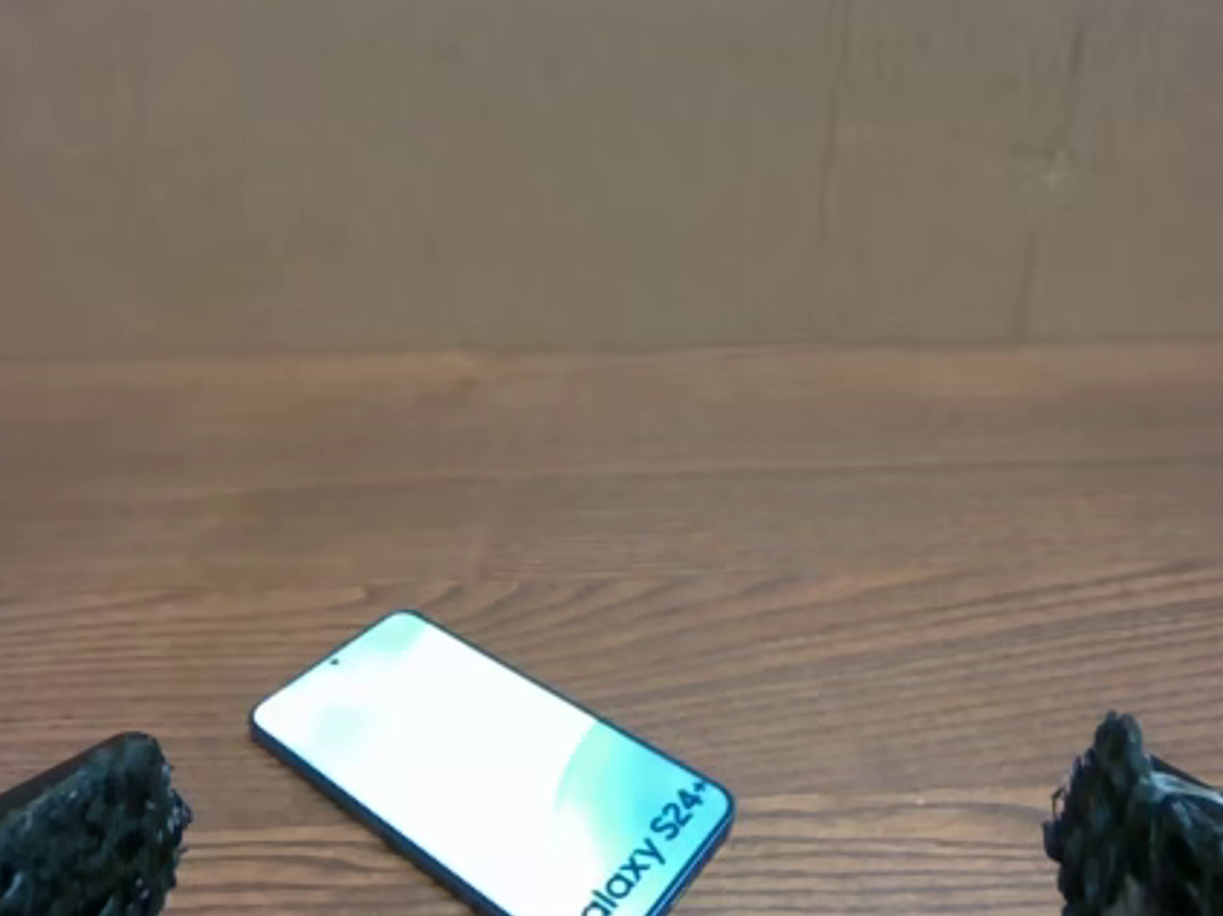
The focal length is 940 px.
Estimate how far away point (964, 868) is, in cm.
28.1
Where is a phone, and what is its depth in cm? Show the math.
Location: (533, 804)
Opposite edges: (419, 866), (552, 691)
Apparent size = sqrt((552 - 419)**2 + (866 - 691)**2) = 220 px
Physical size ~ 7.4 cm
Distance = focal length * physical size / apparent size = 940 * 7.4 / 220 = 31.6 cm
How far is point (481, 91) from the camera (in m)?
0.549
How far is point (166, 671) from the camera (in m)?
0.352
